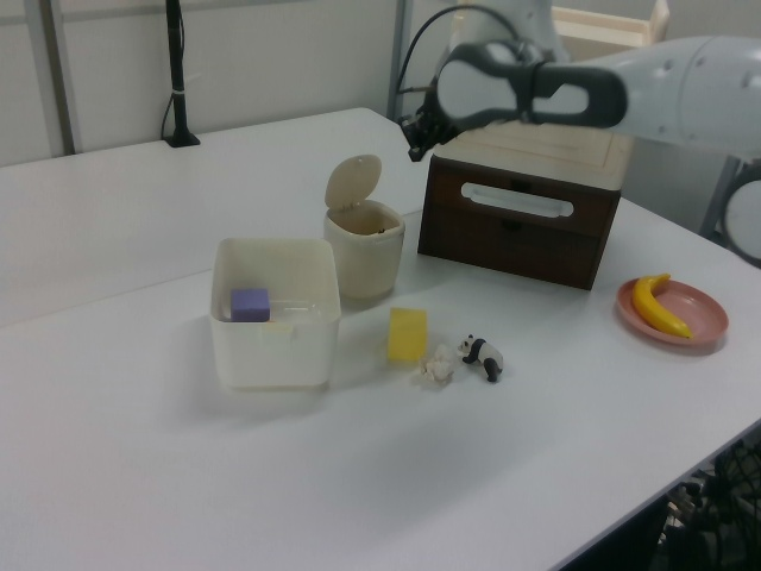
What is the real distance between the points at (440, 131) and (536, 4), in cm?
28.0
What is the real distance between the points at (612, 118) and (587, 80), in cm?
4.6
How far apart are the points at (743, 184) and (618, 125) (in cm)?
16.5
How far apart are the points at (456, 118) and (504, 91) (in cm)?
8.3
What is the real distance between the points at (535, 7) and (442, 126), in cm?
26.7
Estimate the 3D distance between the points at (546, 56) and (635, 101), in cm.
19.3
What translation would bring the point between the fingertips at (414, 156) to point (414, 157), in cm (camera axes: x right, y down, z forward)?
-0.1, 0.4, -1.4
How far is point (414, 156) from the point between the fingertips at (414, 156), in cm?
1.6
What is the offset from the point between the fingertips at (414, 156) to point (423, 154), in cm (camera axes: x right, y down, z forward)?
1.4, 0.0, -2.0
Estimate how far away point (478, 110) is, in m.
0.84
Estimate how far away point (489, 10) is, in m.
0.90
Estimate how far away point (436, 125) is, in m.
1.08
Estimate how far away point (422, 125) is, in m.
1.08
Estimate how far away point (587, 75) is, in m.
0.73
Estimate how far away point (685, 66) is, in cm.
68.9
